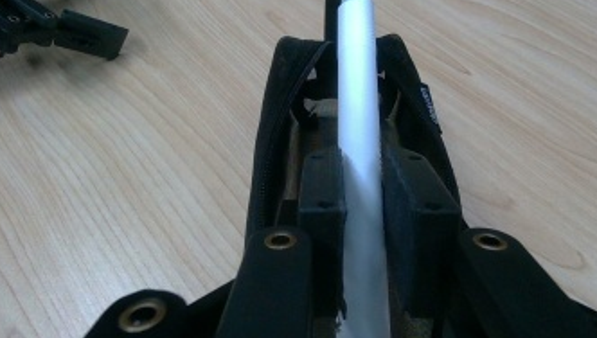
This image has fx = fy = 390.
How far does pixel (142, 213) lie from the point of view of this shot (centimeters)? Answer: 21.8 centimeters
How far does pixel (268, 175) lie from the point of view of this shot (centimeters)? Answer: 14.9 centimeters
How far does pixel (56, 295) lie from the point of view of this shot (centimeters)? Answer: 19.9 centimeters
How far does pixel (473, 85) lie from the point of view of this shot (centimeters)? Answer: 24.3 centimeters
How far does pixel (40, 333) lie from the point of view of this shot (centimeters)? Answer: 19.0 centimeters
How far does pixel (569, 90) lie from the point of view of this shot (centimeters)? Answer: 23.4 centimeters
